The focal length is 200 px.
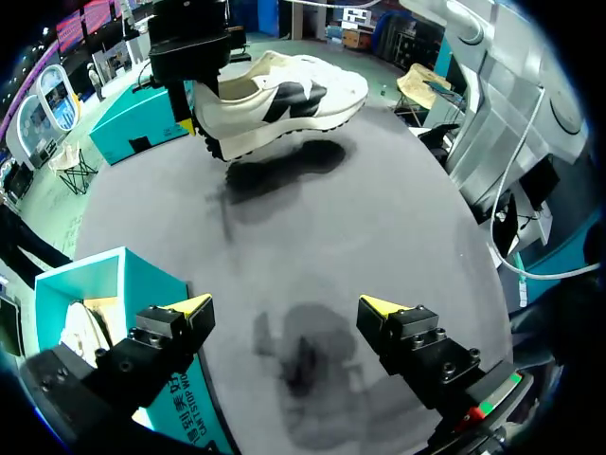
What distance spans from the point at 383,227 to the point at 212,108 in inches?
12.30

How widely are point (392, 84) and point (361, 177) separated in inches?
130.05

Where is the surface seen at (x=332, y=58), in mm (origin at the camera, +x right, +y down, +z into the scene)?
(729, -3352, 2883)

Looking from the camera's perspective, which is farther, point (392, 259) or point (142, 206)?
point (142, 206)

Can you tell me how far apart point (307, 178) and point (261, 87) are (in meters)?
0.190

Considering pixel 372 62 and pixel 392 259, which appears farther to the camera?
pixel 372 62

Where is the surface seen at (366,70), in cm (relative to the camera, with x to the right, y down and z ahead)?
(127.1, -280.9, 261.8)

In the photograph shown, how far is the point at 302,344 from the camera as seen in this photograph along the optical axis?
23.2 cm

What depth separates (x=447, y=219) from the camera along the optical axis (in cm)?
33.4

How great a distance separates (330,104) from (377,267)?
0.829ft

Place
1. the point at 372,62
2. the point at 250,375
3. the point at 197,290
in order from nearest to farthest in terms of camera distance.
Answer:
the point at 250,375 < the point at 197,290 < the point at 372,62

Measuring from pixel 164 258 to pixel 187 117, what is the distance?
22.3 centimetres

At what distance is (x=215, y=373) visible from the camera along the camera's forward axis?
0.671 ft

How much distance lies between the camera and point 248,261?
0.286m

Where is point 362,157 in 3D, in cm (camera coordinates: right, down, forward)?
(14.2, -14.9, 39.8)

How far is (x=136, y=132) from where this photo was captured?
0.351m

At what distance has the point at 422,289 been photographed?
0.877 ft

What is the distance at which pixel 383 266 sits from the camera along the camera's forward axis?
286mm

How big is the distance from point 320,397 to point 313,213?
0.927ft

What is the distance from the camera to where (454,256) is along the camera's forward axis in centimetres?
29.5

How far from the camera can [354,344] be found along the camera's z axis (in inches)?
9.12

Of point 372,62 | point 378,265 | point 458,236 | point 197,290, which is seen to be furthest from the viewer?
point 372,62

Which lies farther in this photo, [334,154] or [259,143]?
[334,154]
